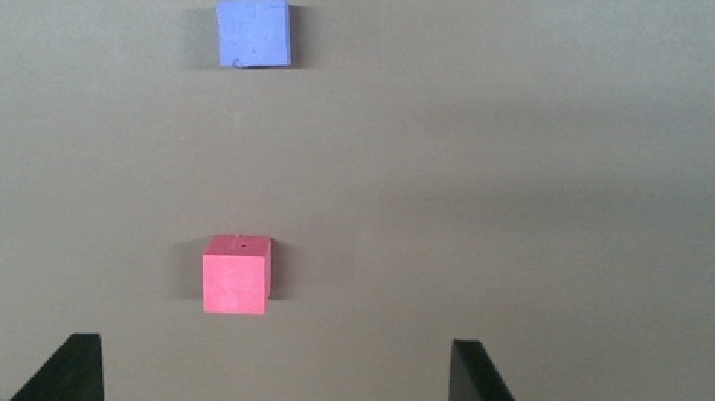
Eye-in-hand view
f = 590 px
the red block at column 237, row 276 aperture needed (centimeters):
6.7
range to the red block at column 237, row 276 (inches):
22.3
